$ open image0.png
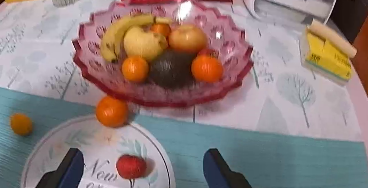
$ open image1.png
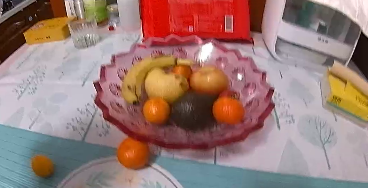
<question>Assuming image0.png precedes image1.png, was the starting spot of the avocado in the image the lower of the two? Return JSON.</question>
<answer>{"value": "no"}</answer>
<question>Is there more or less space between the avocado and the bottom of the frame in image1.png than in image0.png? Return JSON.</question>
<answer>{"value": "less"}</answer>
